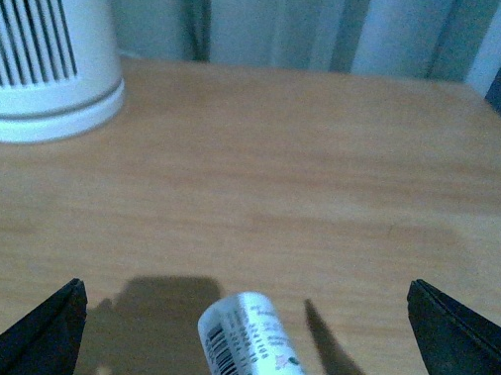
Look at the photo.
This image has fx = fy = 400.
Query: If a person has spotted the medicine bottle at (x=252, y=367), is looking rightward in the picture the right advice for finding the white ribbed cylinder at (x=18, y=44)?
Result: No.
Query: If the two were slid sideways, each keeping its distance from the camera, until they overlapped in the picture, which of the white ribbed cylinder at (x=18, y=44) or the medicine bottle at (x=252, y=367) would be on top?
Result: The medicine bottle.
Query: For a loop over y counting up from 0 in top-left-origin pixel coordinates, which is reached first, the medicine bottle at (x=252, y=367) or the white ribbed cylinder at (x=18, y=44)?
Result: The white ribbed cylinder.
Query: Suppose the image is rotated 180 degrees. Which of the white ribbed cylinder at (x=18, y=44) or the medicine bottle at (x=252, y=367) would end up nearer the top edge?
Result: The medicine bottle.
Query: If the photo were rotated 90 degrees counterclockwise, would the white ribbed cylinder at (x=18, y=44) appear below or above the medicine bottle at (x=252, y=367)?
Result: Below.
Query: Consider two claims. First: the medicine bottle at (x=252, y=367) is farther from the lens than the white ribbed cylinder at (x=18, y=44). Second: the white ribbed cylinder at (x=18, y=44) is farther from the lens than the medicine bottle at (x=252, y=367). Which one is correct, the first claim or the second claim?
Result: The second claim.
